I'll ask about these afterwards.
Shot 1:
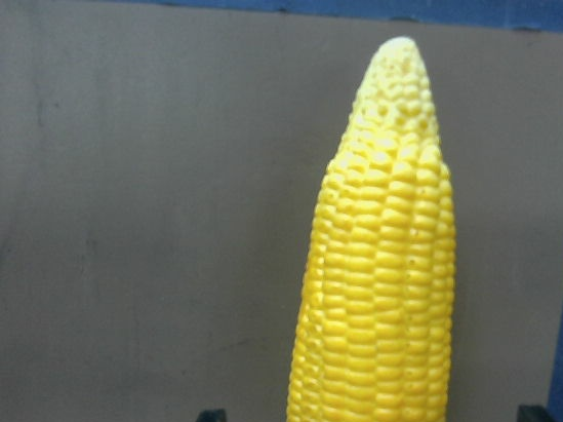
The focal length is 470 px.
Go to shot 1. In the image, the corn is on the right.
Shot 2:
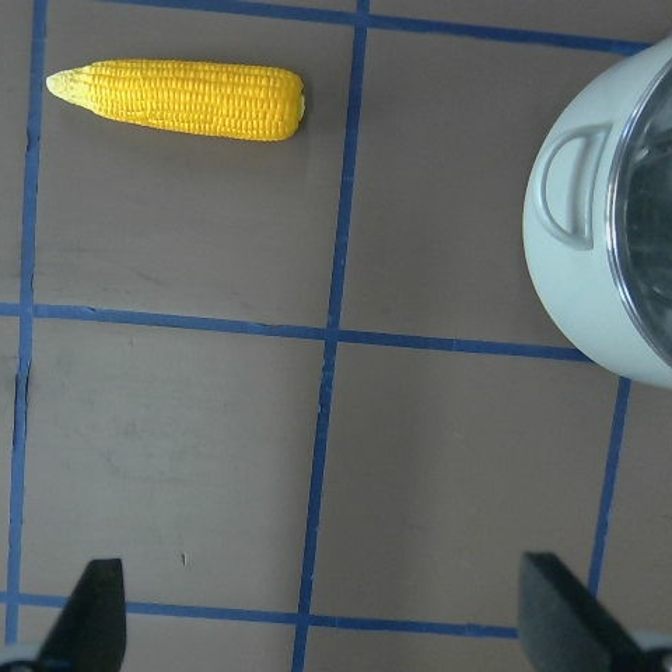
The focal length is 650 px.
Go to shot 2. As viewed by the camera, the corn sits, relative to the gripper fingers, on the left.
